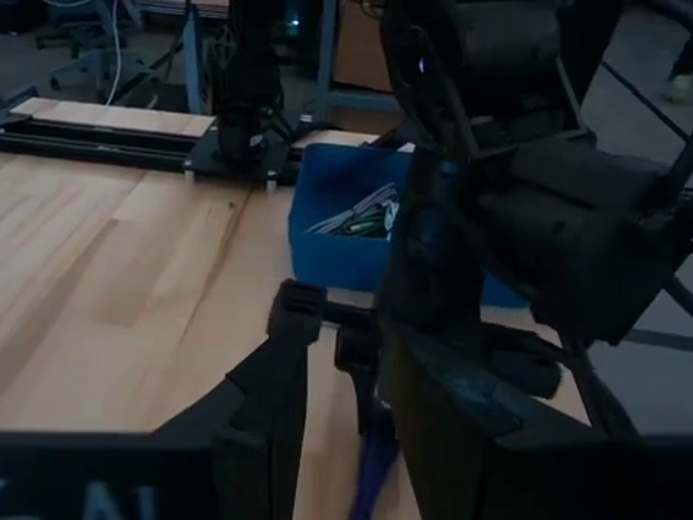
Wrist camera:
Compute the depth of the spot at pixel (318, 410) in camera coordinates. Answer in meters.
Somewhere near 0.353 m.
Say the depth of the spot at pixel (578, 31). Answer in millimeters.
About 473 mm from the camera.
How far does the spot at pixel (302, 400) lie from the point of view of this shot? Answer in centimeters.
9.4 cm from the camera.
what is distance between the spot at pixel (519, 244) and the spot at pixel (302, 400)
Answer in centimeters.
Around 14.4 cm.
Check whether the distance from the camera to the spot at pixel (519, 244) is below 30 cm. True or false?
True
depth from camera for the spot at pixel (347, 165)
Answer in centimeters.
Depth: 56.9 cm.
